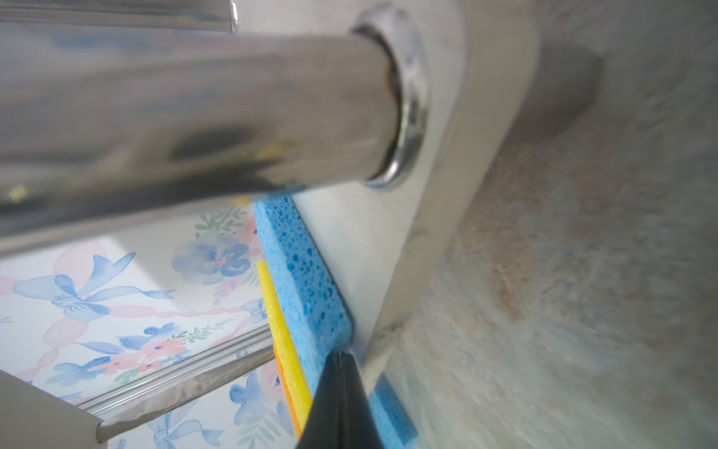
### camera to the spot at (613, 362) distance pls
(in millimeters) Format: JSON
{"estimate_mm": 79}

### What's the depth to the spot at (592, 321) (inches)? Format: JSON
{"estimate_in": 3.2}

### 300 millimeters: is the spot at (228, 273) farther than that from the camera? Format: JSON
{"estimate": true}

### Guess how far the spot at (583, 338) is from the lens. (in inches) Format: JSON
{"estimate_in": 3.3}

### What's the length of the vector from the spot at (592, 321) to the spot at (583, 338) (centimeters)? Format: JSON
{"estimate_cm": 0.7}

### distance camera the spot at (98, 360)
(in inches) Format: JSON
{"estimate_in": 21.9}

